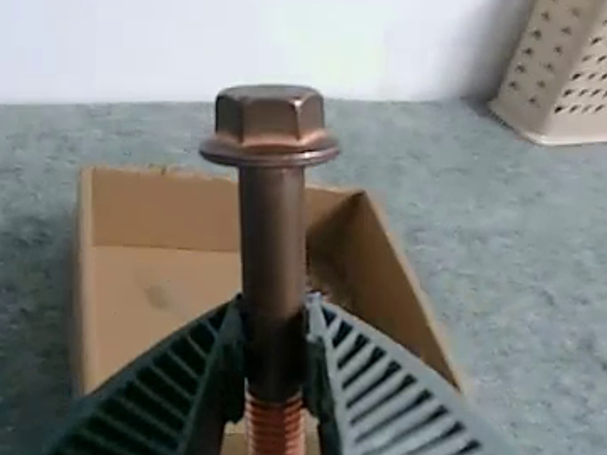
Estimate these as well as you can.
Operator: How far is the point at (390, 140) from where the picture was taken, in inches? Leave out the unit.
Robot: 22.8
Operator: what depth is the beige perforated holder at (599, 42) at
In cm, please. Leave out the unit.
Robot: 61.1
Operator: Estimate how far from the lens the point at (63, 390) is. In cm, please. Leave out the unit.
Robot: 31.8
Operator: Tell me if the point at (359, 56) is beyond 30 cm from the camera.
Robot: Yes.
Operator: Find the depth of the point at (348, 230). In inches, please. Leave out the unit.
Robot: 16.7
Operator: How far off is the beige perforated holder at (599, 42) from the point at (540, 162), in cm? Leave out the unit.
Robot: 10.5
